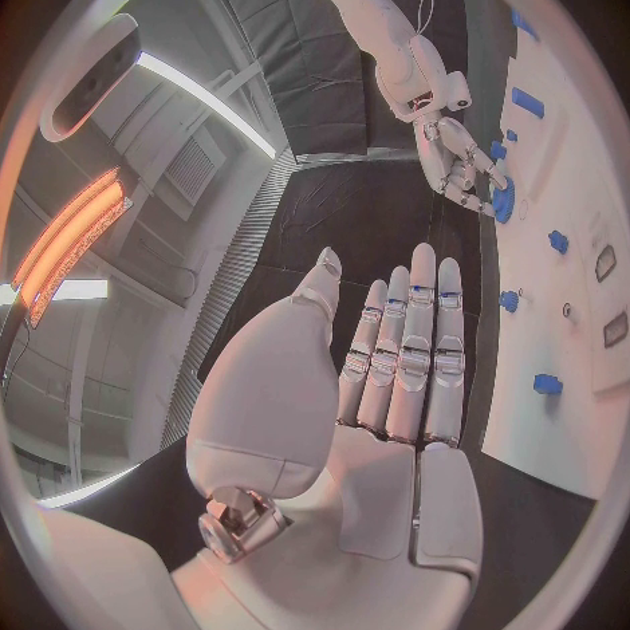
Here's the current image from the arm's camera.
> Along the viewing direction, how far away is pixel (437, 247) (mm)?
698 mm
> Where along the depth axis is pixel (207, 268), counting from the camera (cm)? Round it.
147 cm
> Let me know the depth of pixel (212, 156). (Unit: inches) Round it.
64 in
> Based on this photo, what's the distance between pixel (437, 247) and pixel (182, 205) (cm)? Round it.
228 cm
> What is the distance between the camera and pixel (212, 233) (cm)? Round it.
159 cm
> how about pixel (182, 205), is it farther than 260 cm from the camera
nope
